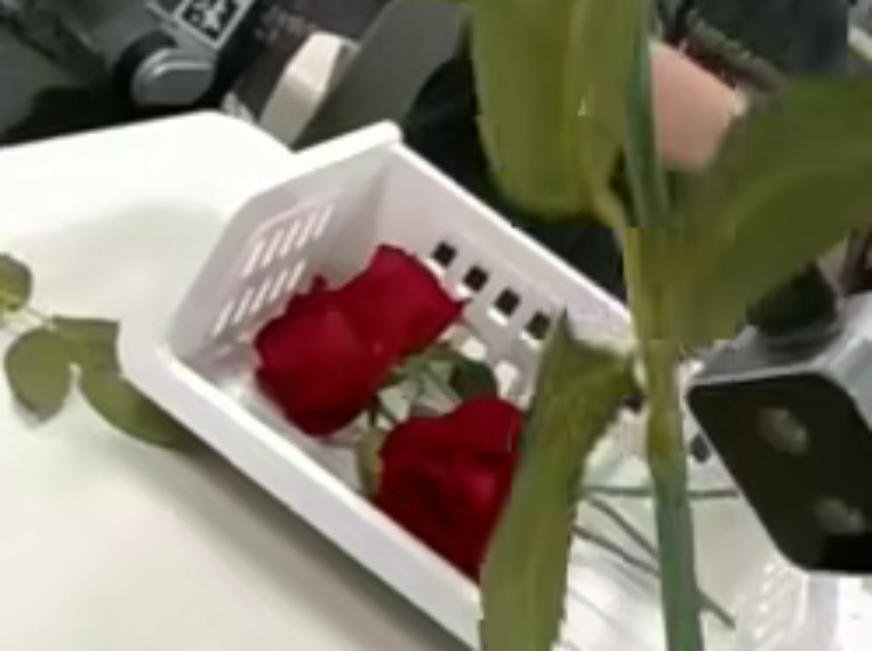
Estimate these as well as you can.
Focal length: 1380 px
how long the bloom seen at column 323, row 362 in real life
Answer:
about 4.4 inches
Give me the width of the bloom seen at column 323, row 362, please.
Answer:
about 2.3 inches
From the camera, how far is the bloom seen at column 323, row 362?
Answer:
about 27.9 inches
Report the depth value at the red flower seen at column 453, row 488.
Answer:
about 25.4 inches
